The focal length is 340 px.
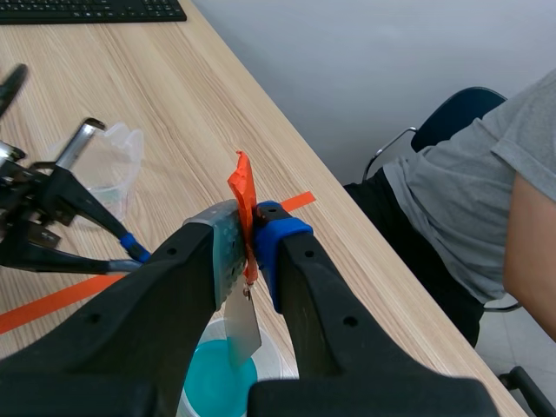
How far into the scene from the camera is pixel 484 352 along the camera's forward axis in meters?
1.300

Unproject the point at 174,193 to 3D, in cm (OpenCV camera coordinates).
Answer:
(-15.4, -1.9, 48.1)

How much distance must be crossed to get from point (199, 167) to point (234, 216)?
0.421 m

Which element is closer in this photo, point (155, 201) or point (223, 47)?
point (155, 201)

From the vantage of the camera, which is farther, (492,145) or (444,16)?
(444,16)

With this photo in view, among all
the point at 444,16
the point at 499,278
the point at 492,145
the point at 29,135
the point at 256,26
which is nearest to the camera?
the point at 29,135

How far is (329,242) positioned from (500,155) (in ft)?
1.061

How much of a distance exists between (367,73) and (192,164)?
603 millimetres

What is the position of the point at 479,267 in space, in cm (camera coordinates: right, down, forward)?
(40.4, 12.5, 69.4)

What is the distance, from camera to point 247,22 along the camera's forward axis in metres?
0.839

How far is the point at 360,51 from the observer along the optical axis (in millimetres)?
862

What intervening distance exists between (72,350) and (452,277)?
79.9cm

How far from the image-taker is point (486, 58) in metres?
0.791

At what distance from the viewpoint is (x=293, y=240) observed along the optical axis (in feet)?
0.322

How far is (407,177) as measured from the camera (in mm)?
787

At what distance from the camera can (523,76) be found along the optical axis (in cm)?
79.6

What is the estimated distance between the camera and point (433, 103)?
2.995 ft

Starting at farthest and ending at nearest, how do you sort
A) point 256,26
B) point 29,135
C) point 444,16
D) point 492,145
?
1. point 256,26
2. point 444,16
3. point 492,145
4. point 29,135

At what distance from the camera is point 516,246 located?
0.535 metres

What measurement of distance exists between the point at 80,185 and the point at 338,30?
2.559ft

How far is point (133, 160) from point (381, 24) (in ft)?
2.252

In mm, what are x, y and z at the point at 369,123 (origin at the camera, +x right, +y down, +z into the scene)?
(259, -247, 1014)

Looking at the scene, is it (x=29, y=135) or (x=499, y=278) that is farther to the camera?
(x=499, y=278)
